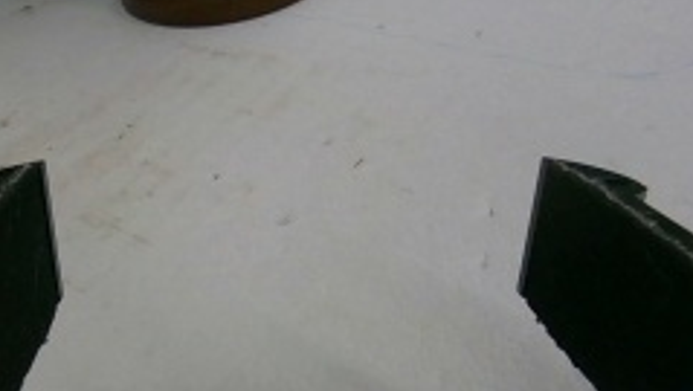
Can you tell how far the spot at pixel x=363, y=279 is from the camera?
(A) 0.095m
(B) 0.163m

B

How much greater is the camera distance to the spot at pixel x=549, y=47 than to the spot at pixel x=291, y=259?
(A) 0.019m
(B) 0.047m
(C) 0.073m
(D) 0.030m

C

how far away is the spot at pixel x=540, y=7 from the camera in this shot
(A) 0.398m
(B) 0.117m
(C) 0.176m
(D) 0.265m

D

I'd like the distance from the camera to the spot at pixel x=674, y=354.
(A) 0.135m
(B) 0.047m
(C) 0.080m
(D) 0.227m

C

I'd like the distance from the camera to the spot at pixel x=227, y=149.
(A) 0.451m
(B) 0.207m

B

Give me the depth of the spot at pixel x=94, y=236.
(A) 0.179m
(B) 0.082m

A

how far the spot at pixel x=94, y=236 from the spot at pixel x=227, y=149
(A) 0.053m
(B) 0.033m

A

